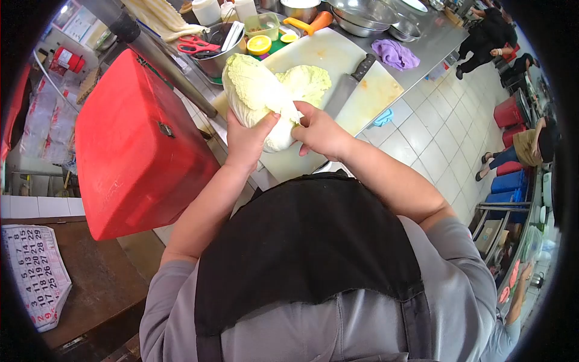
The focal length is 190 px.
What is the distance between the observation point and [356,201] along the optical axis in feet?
0.836

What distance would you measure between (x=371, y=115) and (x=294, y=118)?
26.9cm

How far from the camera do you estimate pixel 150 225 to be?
1.969 feet

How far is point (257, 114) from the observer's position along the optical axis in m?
0.296

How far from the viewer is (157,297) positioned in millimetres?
169

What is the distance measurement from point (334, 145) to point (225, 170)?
0.607 feet

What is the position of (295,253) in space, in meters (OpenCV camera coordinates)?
(0.013, 0.070, 0.182)

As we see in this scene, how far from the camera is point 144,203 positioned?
45.4 centimetres

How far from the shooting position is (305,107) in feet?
1.066

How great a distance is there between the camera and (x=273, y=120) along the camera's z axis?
29.4 centimetres

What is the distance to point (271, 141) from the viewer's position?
1.071ft

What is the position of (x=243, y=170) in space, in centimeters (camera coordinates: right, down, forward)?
(-6.7, -2.6, 31.4)

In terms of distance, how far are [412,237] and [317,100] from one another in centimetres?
39.3

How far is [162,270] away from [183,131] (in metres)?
0.558

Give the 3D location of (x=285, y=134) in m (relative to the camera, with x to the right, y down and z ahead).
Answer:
(0.005, -0.091, 0.324)

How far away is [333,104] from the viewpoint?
43.7cm
